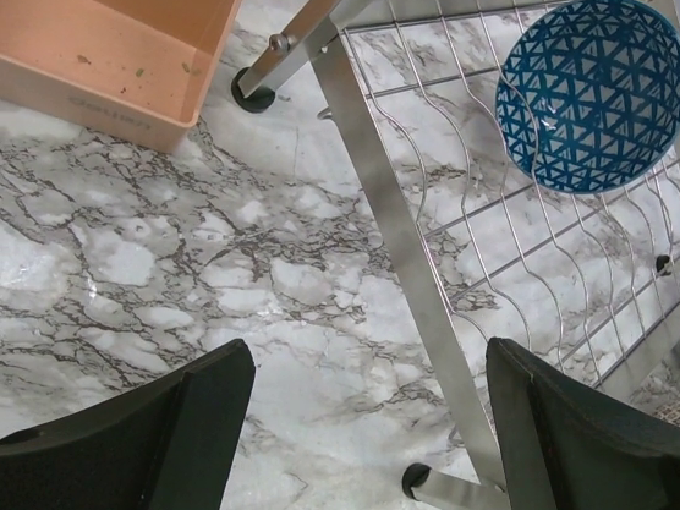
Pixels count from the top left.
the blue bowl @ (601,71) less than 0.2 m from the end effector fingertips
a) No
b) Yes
a)
